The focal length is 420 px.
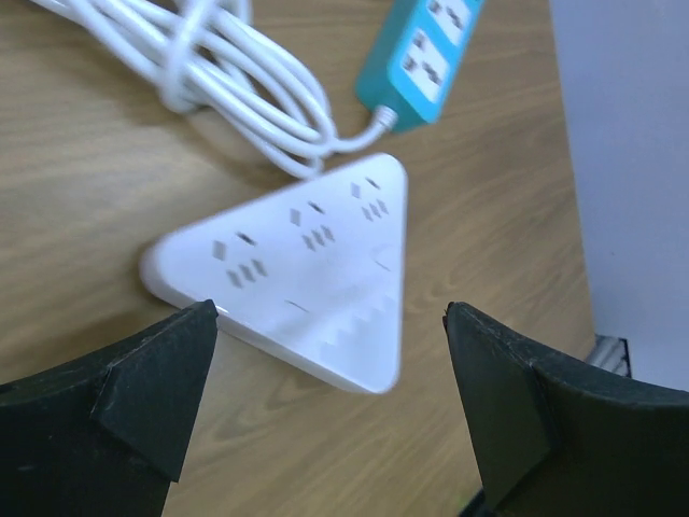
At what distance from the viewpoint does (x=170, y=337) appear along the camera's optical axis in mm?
113

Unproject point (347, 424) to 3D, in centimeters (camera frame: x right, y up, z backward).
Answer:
(0.0, -10.3, -27.1)

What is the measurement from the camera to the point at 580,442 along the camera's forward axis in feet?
0.216

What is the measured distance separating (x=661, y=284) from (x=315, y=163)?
480 millimetres

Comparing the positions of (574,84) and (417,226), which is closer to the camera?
(417,226)

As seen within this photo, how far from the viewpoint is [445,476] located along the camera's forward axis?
13.31 inches

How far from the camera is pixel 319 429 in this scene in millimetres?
257

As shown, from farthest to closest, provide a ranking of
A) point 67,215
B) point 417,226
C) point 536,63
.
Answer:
point 536,63 → point 417,226 → point 67,215

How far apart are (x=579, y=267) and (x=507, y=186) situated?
0.179m

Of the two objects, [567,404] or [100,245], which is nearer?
[567,404]

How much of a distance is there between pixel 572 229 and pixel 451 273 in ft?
0.739

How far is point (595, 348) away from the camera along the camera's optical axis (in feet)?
1.780

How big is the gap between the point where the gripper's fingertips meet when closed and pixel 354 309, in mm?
67

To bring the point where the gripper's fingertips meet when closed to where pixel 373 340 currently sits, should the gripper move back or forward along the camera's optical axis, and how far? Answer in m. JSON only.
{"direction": "forward", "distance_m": 0.070}

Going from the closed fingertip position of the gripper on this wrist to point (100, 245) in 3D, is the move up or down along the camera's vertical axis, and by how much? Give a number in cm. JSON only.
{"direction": "up", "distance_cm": 2.5}

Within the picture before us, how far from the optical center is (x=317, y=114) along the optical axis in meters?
0.219

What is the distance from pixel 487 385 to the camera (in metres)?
0.110

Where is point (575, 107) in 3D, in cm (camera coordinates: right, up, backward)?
(26.0, 17.9, -47.6)

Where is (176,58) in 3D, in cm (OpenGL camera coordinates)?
(-6.5, 7.7, -15.7)

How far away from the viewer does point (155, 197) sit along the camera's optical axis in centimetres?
19.4

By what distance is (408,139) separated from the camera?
0.299 meters

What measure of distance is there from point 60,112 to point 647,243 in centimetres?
56.5

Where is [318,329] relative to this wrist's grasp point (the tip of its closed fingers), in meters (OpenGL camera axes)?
(-0.008, -0.015, -0.053)

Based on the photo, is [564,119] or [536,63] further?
[564,119]

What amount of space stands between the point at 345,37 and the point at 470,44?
0.139m

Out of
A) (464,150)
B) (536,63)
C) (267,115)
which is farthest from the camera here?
(536,63)

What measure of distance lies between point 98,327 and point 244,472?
0.359ft
